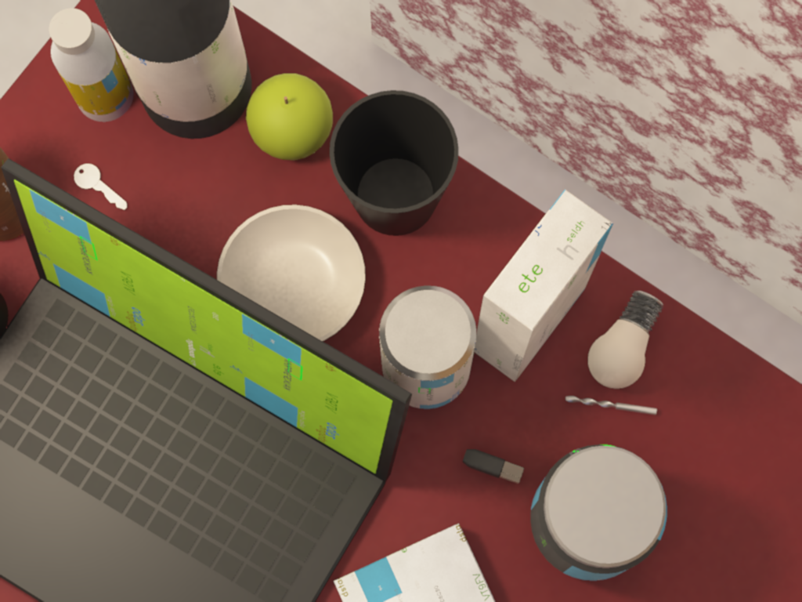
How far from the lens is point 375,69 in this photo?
84.28 inches

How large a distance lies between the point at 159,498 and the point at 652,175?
961mm

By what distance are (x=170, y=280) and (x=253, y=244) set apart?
0.178m

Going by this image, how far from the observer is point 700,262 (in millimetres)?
2074

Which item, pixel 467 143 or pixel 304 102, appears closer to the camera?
pixel 304 102

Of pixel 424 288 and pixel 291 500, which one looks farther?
pixel 291 500

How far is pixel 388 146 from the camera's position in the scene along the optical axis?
120.3 centimetres

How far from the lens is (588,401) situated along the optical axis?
1.177 meters

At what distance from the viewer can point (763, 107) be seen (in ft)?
5.199

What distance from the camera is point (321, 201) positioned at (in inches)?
48.00

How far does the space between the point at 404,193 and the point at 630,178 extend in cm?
82.2

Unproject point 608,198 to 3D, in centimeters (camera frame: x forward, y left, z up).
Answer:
(209.5, -27.5, 13.6)

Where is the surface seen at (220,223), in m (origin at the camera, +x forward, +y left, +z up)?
(1.216, 0.139, 0.060)

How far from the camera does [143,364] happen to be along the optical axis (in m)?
1.177

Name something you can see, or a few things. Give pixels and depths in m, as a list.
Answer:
- cup (394, 159): 1.223 m
- key (95, 183): 1.220 m

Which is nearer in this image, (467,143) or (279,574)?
(279,574)

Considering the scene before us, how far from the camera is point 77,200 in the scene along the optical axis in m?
1.017

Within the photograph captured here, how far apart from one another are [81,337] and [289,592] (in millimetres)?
247
